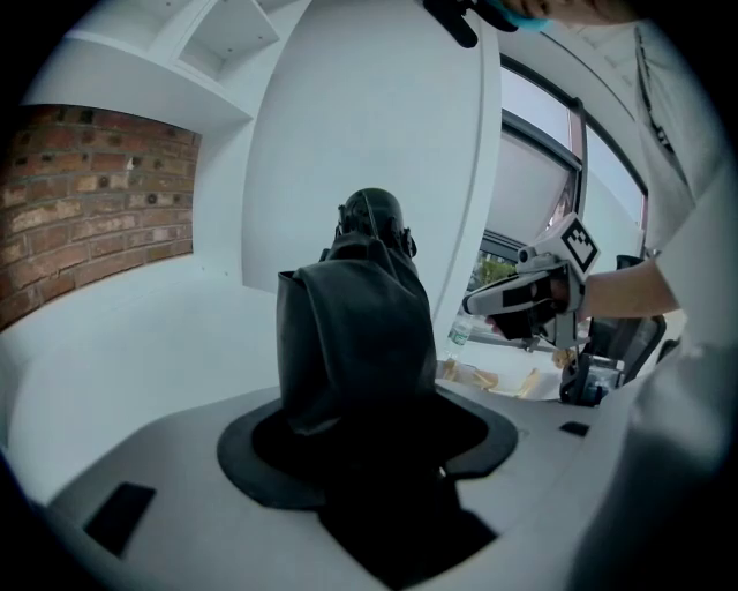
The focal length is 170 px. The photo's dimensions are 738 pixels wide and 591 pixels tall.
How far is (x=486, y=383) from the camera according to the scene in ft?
1.26

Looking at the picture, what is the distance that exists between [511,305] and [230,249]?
660 millimetres

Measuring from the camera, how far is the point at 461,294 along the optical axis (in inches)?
30.15

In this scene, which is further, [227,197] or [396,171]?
[396,171]

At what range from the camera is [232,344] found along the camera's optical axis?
26.2 centimetres

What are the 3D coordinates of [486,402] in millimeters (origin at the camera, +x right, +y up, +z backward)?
(55, -50, -65)

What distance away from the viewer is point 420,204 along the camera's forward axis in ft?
2.13

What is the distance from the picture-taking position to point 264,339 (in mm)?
297

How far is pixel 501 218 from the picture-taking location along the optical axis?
3.116 ft

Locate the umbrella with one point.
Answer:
(358, 336)

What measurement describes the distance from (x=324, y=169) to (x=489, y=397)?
841 mm

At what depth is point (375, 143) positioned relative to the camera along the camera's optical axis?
1.876 feet

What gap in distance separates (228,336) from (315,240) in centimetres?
55.9

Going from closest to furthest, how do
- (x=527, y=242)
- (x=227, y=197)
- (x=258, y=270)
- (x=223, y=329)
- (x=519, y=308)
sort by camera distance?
(x=519, y=308) → (x=223, y=329) → (x=227, y=197) → (x=258, y=270) → (x=527, y=242)

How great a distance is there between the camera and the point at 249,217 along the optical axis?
708mm

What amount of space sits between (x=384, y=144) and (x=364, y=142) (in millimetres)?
81

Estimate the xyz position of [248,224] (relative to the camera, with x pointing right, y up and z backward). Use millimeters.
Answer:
(-589, 357, -721)

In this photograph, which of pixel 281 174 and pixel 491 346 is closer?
pixel 281 174

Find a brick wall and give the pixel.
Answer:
[104, 197]
